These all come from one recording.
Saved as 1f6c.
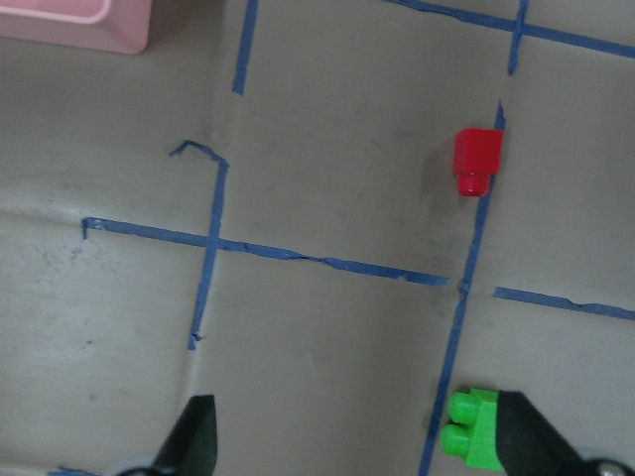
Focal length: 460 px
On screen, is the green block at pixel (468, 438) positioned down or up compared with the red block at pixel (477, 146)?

down

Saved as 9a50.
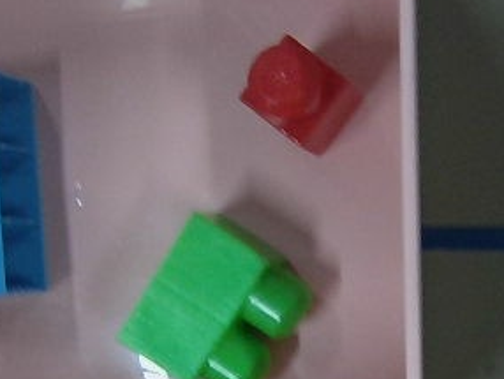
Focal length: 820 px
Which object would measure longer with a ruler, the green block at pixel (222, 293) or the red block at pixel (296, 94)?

the green block

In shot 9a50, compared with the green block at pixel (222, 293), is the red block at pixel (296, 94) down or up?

up

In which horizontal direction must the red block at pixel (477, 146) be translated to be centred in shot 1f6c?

left

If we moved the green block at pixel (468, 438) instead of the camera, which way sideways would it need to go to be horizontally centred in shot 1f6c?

left

